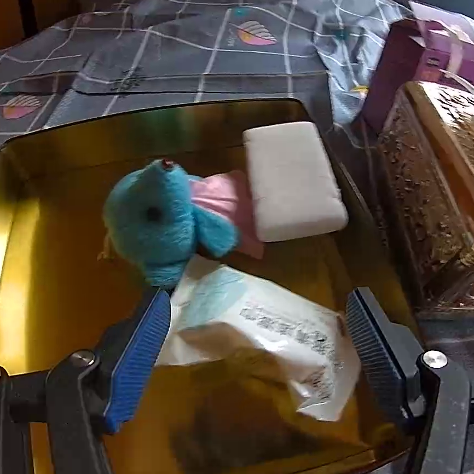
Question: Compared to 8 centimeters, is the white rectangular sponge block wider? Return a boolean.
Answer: False

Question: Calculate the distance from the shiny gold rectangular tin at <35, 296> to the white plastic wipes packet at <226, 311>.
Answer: 15.8 centimeters

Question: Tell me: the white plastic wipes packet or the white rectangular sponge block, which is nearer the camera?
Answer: The white plastic wipes packet

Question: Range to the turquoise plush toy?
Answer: 20.0 centimeters

